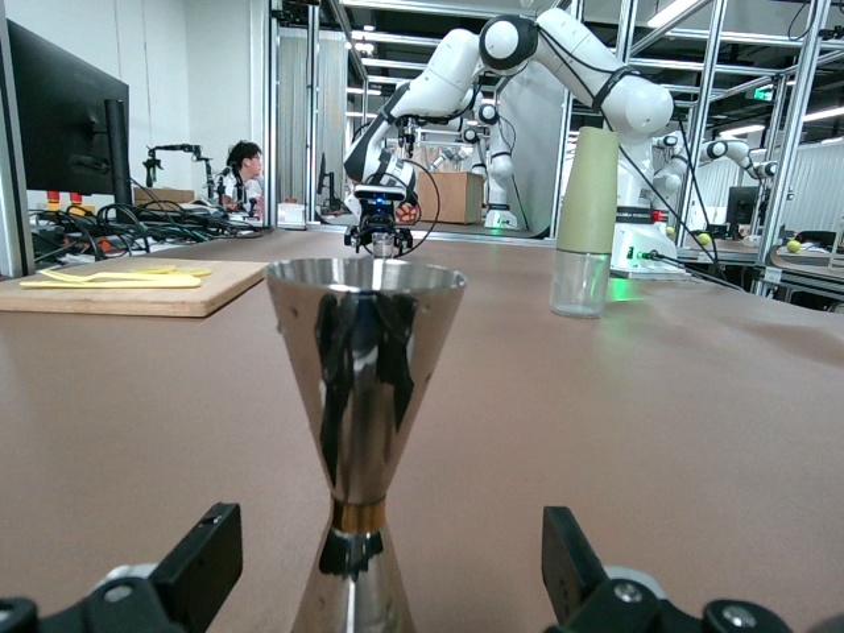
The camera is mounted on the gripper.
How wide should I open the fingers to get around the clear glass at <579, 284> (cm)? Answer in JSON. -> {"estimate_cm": 7}
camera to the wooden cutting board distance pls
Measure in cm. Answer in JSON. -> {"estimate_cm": 66}
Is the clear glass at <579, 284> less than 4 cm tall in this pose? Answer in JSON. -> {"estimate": false}
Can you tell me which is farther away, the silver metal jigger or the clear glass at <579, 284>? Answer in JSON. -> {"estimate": "clear glass"}
